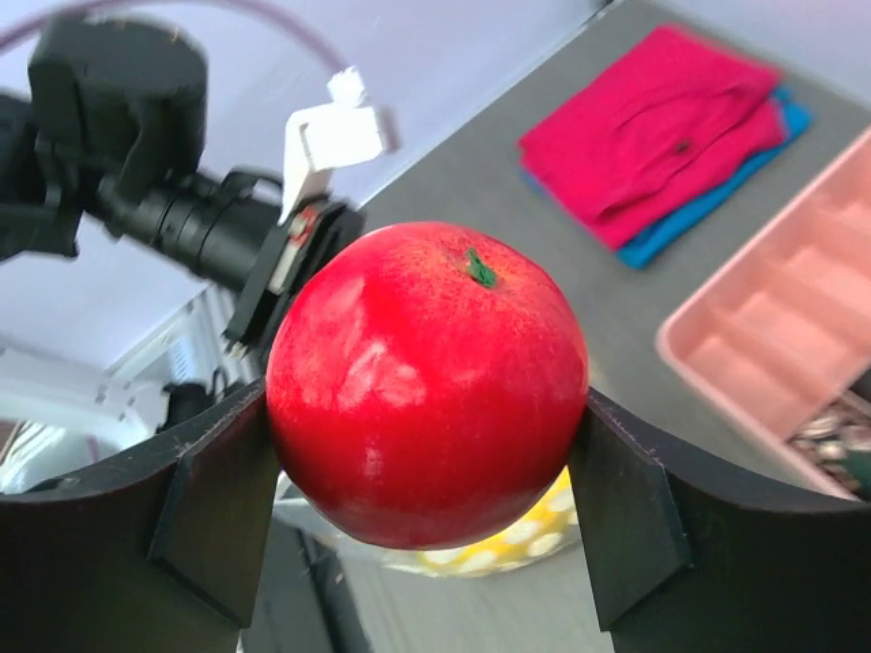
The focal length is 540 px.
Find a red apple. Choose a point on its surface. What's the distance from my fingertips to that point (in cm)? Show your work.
Where the fingertips would meet: pixel (427, 390), depth: about 14.9 cm
Red apple: pixel (428, 366), depth: about 9.9 cm
Ahead = object depth - fingertip depth = 9.9 - 14.9 = -5.0 cm
Right of the fingertips: about 0.1 cm
Down from the fingertips: about -1.0 cm
Straight-line distance = sqrt(ahead^2 + right^2 + down^2) = sqrt((-5.0)^2 + 0.1^2 + (-1.0)^2) = 5.1 cm
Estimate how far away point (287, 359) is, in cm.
11.1
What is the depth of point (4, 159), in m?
0.26
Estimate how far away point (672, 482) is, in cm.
7.8
